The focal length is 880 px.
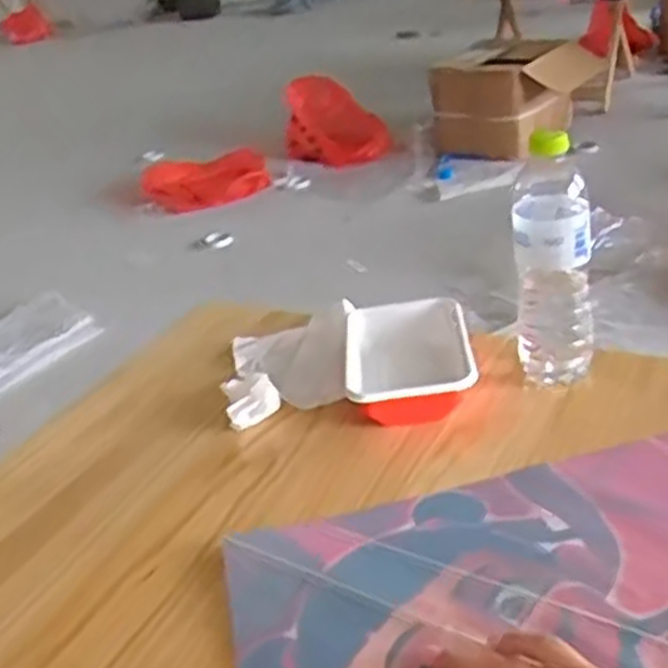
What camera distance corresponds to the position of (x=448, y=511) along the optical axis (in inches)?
28.10

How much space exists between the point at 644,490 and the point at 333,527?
247 mm

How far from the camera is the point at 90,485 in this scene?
31.88 inches

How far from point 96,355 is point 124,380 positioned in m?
1.427

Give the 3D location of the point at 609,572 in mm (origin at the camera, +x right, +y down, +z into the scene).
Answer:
(201, 173, 639)

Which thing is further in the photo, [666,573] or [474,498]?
[474,498]

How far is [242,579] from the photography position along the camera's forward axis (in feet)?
2.142

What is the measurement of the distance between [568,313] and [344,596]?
0.366 metres

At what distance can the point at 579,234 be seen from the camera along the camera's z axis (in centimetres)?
77.9

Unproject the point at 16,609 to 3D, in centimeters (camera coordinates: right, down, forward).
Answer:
(-24.6, 21.4, 69.7)

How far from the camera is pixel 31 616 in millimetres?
691

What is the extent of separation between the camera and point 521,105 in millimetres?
2805

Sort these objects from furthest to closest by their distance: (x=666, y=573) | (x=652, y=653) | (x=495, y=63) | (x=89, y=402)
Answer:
1. (x=495, y=63)
2. (x=89, y=402)
3. (x=666, y=573)
4. (x=652, y=653)

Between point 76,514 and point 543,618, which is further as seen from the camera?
point 76,514

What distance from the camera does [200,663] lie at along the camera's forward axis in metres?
0.587

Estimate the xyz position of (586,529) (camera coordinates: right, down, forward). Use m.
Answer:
(0.193, 0.150, 0.672)

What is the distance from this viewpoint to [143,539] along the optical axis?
0.749 meters

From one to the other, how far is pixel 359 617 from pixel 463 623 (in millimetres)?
75

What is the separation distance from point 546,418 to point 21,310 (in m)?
2.108

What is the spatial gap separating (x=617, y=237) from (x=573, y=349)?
1.362m

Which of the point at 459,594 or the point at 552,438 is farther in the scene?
the point at 552,438

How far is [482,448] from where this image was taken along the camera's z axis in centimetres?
80.1

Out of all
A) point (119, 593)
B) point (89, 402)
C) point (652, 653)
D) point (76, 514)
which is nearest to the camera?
point (652, 653)
